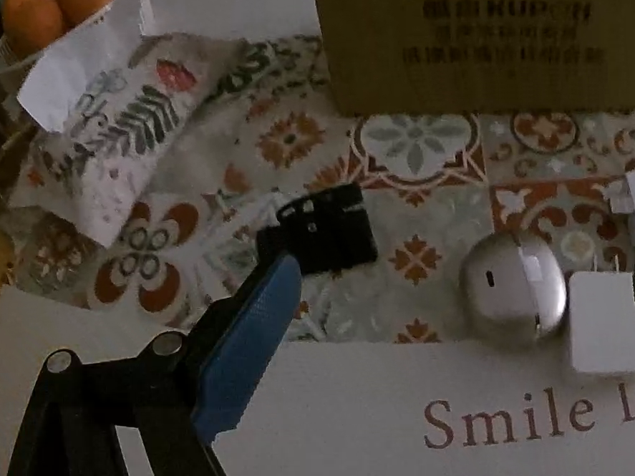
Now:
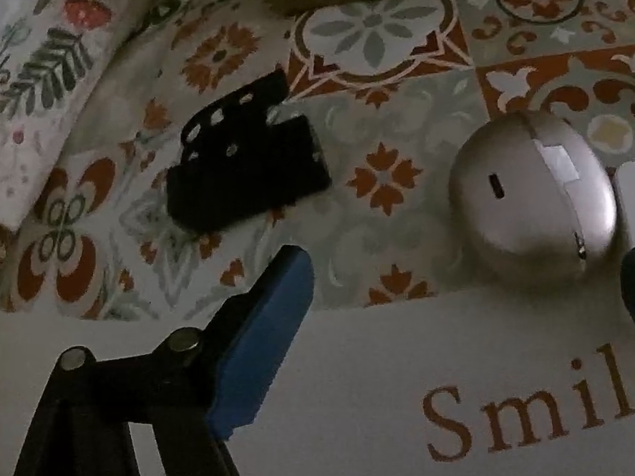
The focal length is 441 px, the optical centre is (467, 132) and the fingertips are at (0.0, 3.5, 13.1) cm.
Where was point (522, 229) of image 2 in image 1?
[502, 308]
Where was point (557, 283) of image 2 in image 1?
[521, 345]
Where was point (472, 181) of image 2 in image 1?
[475, 271]
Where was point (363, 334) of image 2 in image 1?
[389, 360]
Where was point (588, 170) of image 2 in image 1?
[550, 275]
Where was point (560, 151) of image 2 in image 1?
[534, 260]
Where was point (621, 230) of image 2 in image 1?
[568, 317]
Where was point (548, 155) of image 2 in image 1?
[525, 261]
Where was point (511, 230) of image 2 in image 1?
[495, 307]
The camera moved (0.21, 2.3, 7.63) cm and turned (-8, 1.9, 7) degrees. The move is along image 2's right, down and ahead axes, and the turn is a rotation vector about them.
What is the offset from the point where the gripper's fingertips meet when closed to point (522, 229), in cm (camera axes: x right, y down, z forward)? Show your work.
Same point in image 1: (502, 308)
Lens distortion: too large to triangulate
Depth by eye ≈ 12.4 cm
Right of the camera = (x - centre x) * depth / focal length = (522 - 467) * 12.4 / 441 = 1.5 cm
Down from the camera = (y - centre y) * depth / focal length = (229 - 132) * 12.4 / 441 = 2.7 cm
Offset = (right, down, depth) - fingertips = (1.5, 2.7, 12.4) - (0.0, 3.5, 13.1) = (1.5, -0.8, -0.7) cm
Between the fingers? yes
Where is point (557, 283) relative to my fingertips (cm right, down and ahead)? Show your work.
Same point in image 1: (521, 345)
Lens distortion: too large to triangulate
Depth by eye ≈ 12.4 cm
Right of the camera ≈ 2.7 cm
Down from the camera ≈ 4.5 cm
Offset = (right, down, depth) - fingertips = (2.7, 4.5, 12.4) - (0.0, 3.5, 13.1) = (2.7, 1.0, -0.7) cm
Between the fingers? maybe
